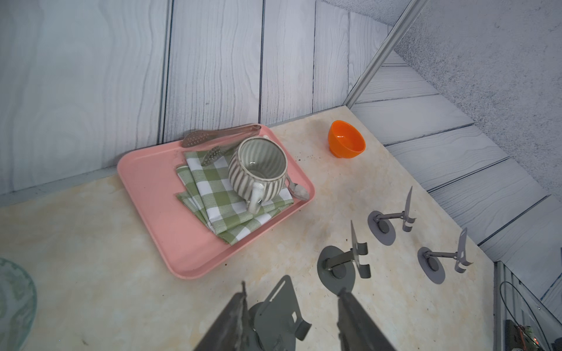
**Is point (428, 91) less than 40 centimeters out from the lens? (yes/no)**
no

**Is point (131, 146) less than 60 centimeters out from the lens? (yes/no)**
yes

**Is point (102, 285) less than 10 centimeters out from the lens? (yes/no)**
no

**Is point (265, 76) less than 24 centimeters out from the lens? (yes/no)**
no

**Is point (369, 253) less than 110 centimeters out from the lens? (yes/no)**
yes

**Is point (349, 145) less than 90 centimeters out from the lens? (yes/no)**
yes

